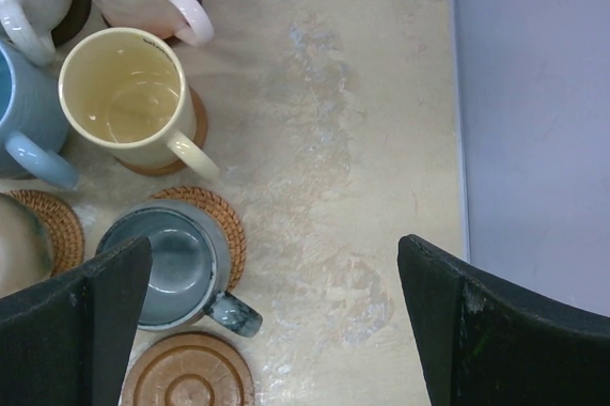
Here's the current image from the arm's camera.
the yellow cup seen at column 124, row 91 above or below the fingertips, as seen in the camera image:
Above
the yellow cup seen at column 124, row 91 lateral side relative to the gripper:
Left
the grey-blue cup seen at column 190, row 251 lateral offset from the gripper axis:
0.072 m left
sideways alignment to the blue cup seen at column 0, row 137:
0.182 m left
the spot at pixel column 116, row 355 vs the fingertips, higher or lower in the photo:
Lower
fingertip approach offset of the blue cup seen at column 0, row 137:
0.123 m
